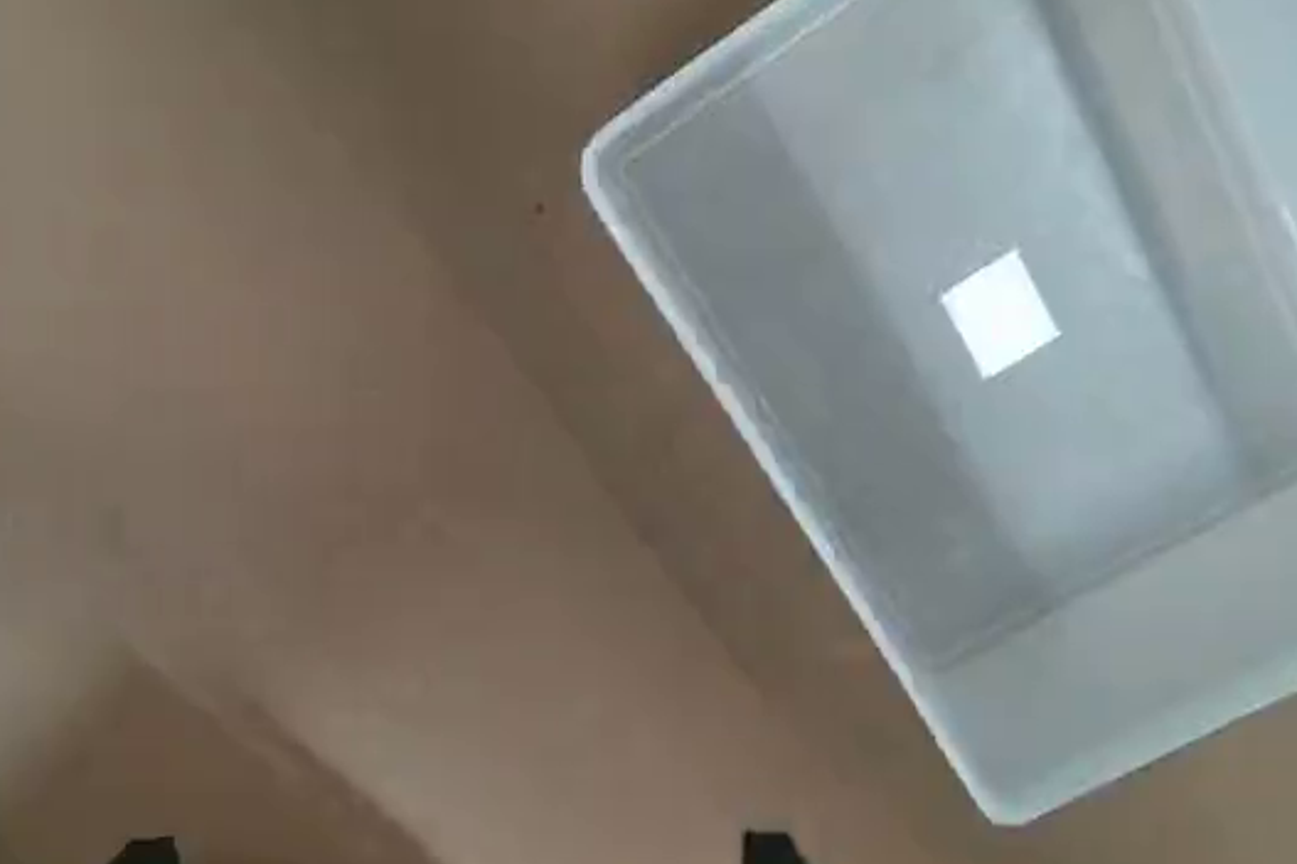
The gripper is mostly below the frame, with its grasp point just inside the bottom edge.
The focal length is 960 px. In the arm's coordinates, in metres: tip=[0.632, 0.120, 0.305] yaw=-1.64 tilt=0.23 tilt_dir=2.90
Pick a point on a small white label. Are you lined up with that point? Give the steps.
Small white label: pixel (997, 311)
Spot straight below the gripper: (530, 409)
Gap right in the picture ~ 0.203 m
Gap up in the picture ~ 0.042 m
Picture right, in the arm's axes = (cos(yaw), sin(yaw)) = (cos(-1.64), sin(-1.64)) = (-0.069, -0.998)
Picture up, in the arm's axes = (-sin(yaw), cos(yaw)) = (0.998, -0.069)
Move = gap right * picture right + gap up * picture up = 0.203 * (-0.069, -0.998) + 0.042 * (0.998, -0.069) = (0.028, -0.205) m
Target = tip + move = (0.632, 0.120) + (0.028, -0.205) = (0.660, -0.085) m
Length of the move = sqrt(0.028**2 + (-0.205)**2) = 0.207 m
Lined up (within 0.02 m)? 0.207 >= 0.02, so no
